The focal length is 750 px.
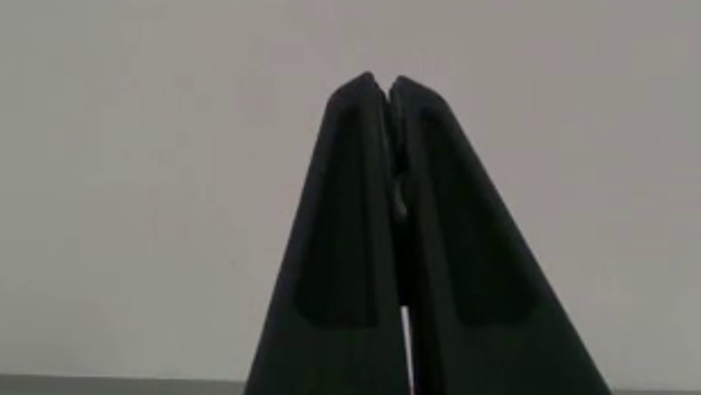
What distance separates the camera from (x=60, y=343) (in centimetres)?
29.4

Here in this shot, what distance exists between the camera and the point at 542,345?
74mm

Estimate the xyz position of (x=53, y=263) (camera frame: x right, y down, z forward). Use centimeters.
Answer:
(-12.5, 2.8, 31.4)

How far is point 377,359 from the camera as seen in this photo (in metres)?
0.073

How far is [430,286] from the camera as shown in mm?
80

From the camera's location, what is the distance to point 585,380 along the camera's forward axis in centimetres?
7.1

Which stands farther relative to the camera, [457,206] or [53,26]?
[53,26]

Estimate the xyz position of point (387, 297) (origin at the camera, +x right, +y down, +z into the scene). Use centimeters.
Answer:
(0.4, 1.0, 7.9)

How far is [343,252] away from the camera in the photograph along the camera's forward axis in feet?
0.274

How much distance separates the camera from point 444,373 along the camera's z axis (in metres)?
0.072

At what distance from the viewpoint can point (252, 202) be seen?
332mm

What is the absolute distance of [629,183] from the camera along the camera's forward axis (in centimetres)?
33.9

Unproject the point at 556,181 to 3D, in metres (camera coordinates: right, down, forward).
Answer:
(0.092, -0.008, 0.340)

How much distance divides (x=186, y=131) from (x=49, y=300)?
0.099m

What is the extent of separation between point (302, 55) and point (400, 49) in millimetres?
52

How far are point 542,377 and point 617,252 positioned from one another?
264 millimetres

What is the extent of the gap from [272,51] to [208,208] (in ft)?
0.336

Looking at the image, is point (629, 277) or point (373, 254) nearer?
point (373, 254)

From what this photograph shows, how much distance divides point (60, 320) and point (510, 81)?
236 mm

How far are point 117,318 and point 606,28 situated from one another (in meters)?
0.288
